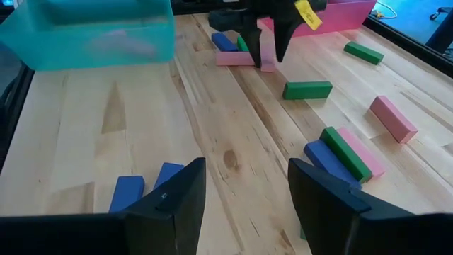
<question>Is pulling the green block @ [330, 137] to the right in the photo a way to move it away from the pink block @ [403, 130]?</question>
<answer>no</answer>
<question>If a laser pointer held at the pink block @ [403, 130] put its dot on the green block @ [330, 137], in which direction across the image was it shining, right or left?</question>
<answer>left</answer>
